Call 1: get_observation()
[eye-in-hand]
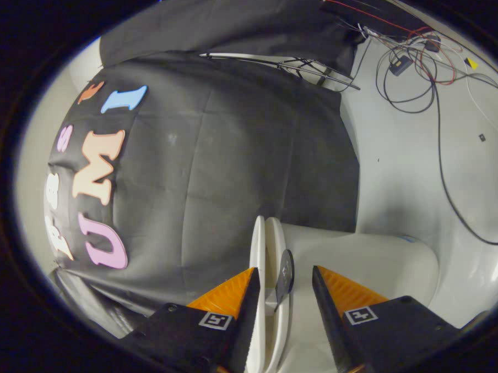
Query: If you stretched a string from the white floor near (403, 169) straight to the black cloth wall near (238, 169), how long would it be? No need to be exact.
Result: ~0.51 m
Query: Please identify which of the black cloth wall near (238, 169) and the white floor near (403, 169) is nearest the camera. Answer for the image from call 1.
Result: the white floor
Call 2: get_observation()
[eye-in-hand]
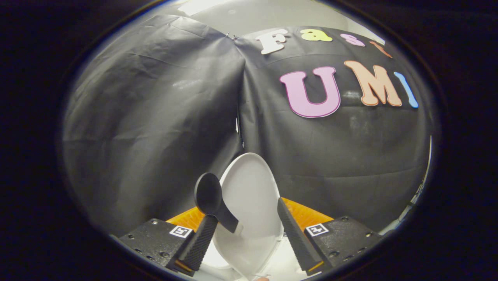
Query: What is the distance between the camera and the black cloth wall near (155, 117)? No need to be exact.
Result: ~0.31 m
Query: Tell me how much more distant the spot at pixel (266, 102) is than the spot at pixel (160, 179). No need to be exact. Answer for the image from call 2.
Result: ~0.37 m
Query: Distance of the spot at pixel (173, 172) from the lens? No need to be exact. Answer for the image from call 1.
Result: ~0.59 m
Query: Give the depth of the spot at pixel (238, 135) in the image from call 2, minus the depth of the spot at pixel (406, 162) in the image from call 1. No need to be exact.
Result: 0.22 m
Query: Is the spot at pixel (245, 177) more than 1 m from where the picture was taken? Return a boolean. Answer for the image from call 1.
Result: false
